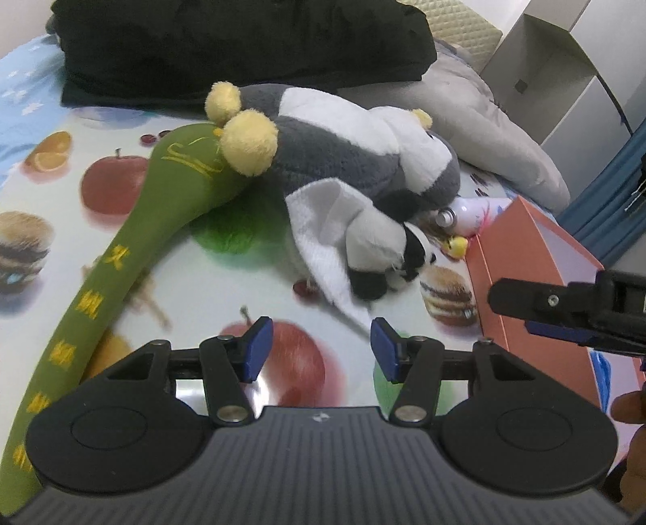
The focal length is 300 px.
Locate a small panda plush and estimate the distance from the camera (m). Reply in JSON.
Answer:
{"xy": [384, 250], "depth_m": 0.241}

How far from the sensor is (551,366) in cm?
21.1

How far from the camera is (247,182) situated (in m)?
0.268

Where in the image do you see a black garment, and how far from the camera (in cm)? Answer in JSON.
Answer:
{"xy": [226, 44], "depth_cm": 30.3}

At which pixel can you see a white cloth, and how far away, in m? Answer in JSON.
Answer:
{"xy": [323, 225], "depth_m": 0.241}

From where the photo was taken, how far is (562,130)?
1.312m

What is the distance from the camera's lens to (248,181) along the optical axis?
0.269m

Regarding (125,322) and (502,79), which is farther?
(502,79)

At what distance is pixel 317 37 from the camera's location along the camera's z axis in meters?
0.340

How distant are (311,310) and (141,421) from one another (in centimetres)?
20.4

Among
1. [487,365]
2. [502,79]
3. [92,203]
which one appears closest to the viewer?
[487,365]

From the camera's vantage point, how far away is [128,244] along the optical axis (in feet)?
0.582

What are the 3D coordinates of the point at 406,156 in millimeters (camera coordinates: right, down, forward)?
(92, -106, 310)

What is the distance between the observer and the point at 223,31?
296mm

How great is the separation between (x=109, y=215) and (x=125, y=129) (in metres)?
0.140

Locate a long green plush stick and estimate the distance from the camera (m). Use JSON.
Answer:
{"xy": [117, 258], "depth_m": 0.168}

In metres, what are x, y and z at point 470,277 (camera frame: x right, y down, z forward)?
(0.204, 0.032, 0.381)

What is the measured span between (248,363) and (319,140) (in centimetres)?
18.7

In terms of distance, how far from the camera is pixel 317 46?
34.3cm

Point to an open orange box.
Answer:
[521, 275]

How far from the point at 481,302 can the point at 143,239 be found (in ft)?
1.219

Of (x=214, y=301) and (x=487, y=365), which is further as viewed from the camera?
(x=214, y=301)
